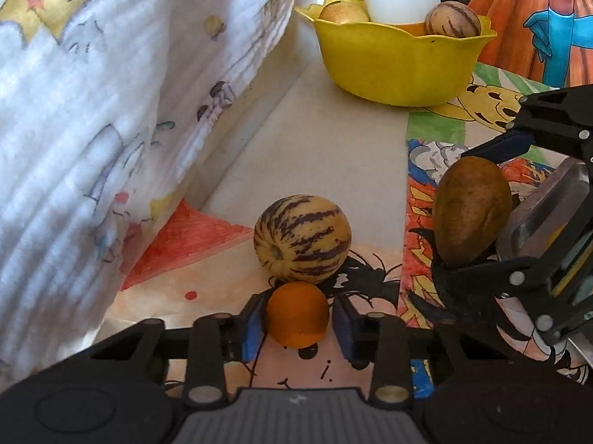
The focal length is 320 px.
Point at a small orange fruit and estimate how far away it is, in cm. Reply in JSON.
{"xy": [297, 314], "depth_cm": 14.1}
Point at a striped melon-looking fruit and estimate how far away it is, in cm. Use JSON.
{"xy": [301, 239], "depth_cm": 14.8}
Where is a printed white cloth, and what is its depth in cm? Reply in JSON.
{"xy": [81, 98], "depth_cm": 7.3}
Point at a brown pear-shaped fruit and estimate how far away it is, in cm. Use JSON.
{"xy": [470, 210], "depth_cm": 16.0}
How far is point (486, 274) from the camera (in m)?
0.14
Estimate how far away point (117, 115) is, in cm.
8.9
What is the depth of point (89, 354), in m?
0.07
